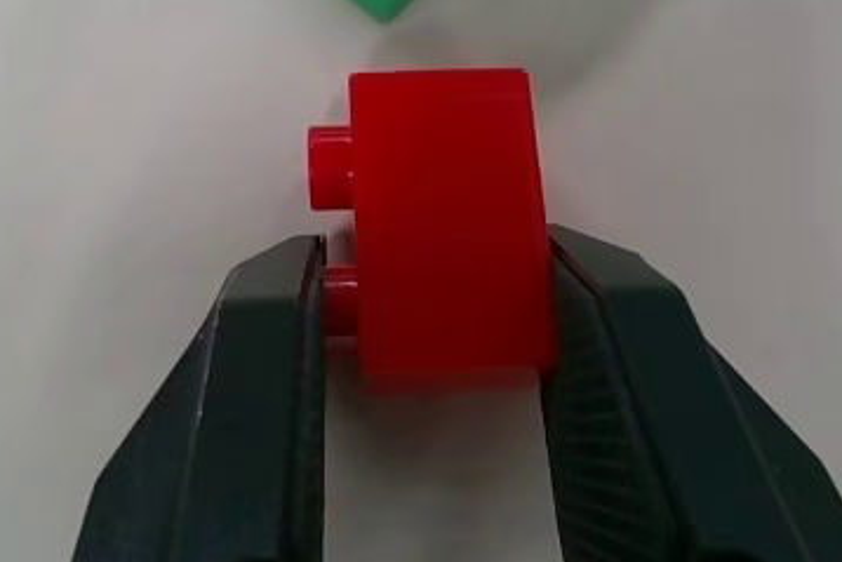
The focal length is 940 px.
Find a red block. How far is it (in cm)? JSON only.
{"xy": [445, 302], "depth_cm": 8.7}
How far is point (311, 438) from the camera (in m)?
0.07
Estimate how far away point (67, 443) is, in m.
0.11
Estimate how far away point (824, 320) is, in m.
0.11
